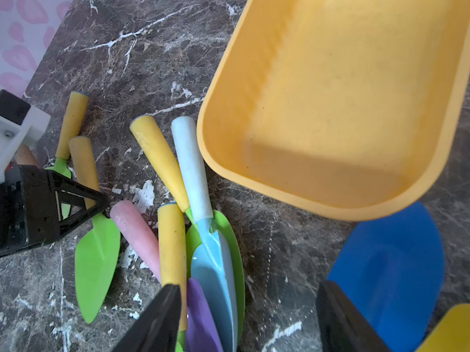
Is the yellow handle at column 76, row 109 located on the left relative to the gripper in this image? yes
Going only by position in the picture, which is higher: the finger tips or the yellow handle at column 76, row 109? the yellow handle at column 76, row 109
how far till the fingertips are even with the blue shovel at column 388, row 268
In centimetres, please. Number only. 5.6
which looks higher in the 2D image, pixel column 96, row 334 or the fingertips the fingertips
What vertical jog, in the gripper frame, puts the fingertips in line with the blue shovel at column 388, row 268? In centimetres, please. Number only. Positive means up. -4.8
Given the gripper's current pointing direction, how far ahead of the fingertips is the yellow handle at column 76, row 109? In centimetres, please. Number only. 30.4
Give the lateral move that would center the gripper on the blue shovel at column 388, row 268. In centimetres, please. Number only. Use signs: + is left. -9.9
